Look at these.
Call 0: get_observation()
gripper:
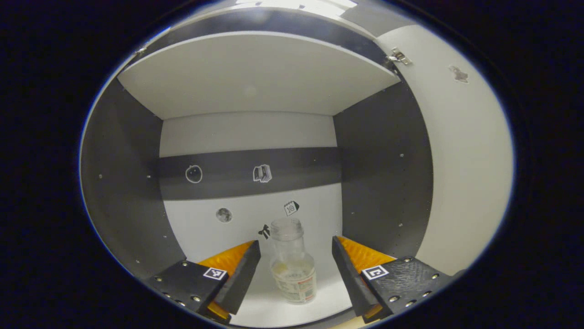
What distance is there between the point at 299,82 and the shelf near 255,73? Approximately 86 millimetres.
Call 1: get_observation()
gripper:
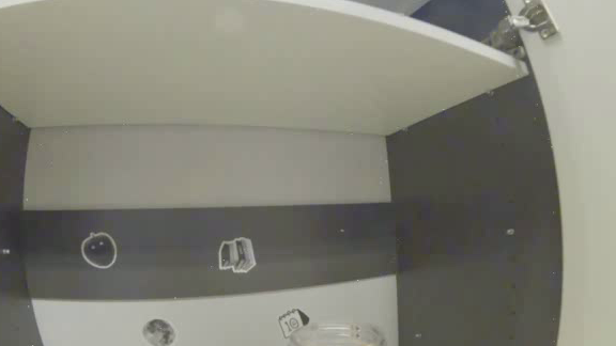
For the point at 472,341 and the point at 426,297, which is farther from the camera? The point at 426,297 is farther.
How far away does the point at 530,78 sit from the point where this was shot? 271 millimetres from the camera.
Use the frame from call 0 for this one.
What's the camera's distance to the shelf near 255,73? It's 191 millimetres away.
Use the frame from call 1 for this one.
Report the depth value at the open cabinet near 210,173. About 399 millimetres from the camera.
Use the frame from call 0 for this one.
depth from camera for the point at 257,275 Close to 302 millimetres.
